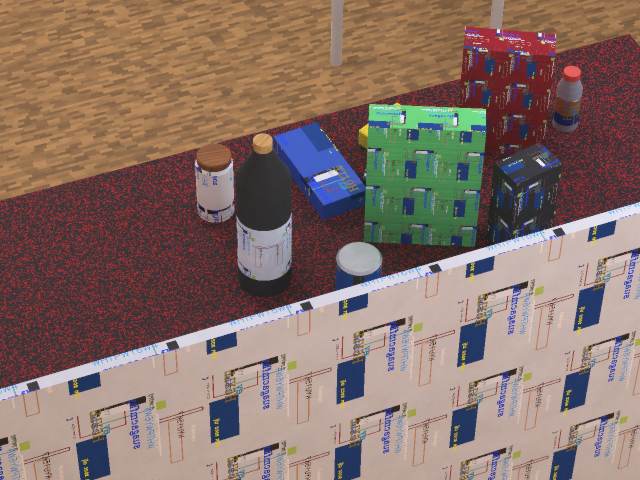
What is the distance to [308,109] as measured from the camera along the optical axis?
459.4 centimetres

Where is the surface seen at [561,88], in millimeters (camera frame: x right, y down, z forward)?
(425, -267, 3383)

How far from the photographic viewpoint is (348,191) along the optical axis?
327.7 cm

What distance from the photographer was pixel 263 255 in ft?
10.114

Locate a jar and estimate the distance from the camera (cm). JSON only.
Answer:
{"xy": [214, 183], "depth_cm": 319.8}

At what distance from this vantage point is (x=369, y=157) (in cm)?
310.3

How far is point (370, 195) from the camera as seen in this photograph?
3.165 metres

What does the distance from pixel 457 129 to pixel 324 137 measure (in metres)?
0.381

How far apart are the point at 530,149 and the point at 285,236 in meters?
0.433

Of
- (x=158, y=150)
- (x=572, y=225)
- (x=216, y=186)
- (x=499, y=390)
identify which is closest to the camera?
(x=572, y=225)

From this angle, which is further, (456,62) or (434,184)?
(456,62)

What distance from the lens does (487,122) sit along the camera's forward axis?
3.352 metres

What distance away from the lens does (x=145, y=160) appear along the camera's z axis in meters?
4.464

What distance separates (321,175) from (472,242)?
28.8 centimetres

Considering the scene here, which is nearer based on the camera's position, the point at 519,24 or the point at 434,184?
the point at 434,184

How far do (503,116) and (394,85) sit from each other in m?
1.338

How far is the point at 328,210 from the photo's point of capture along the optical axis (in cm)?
326.8

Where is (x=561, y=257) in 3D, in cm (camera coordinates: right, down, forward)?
(35.5, 2.6, 282.6)
